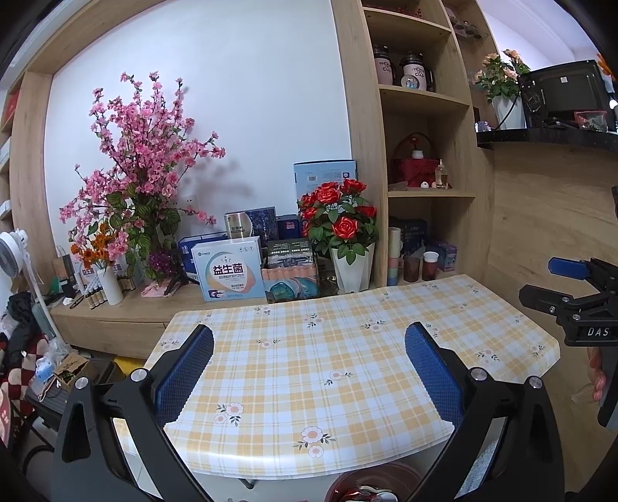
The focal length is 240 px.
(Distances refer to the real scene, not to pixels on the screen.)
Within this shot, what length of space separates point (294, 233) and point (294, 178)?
0.858 ft

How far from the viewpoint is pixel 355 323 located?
677 millimetres

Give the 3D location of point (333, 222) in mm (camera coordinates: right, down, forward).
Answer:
(80, -105, 728)

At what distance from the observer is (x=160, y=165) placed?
0.76 meters

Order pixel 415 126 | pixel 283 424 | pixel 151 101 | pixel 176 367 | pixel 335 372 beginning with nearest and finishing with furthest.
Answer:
pixel 176 367 < pixel 283 424 < pixel 335 372 < pixel 151 101 < pixel 415 126

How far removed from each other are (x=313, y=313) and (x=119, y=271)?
43.33 inches

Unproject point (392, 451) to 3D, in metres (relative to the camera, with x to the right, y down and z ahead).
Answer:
(0.151, 0.348, 0.296)

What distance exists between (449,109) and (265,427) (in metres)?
1.23

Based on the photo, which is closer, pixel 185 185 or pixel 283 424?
pixel 283 424

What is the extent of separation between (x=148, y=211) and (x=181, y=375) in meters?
1.04

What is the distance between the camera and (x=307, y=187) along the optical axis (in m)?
1.00

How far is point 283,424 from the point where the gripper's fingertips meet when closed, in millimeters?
382

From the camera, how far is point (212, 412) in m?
0.40

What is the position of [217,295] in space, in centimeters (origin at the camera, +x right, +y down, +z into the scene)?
(-36.9, 15.8, 91.7)

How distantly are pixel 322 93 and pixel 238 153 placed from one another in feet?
1.62

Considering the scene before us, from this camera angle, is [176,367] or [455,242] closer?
[176,367]

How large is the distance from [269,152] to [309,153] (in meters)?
0.18

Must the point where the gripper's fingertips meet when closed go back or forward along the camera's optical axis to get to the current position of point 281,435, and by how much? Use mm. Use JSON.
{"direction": "forward", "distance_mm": 220}

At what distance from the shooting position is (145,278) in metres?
1.10

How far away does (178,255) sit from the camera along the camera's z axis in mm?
1039

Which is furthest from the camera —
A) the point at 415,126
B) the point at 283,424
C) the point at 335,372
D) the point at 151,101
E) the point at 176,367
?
the point at 415,126

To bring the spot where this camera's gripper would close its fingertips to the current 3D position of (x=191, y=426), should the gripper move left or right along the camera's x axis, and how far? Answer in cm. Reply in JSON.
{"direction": "left", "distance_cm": 24.0}

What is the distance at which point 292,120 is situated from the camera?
3.179ft

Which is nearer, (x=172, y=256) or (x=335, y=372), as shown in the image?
(x=335, y=372)

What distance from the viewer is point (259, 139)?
0.99 metres

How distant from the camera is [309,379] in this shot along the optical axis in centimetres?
48.9

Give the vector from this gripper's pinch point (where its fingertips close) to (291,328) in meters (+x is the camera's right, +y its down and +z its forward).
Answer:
(-0.048, 0.177, 0.555)
